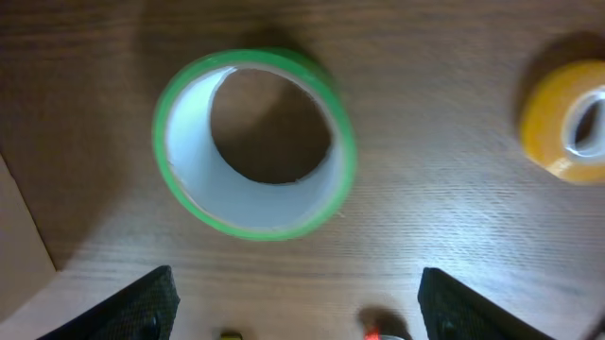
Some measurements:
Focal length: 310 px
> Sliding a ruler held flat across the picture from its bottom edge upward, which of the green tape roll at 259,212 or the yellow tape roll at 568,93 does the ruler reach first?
the green tape roll
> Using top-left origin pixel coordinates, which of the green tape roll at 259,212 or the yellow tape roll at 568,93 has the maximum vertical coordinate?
the green tape roll
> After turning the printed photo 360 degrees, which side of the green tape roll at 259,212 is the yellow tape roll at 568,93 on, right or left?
right
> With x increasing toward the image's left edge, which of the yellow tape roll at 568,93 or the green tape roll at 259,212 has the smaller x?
the yellow tape roll
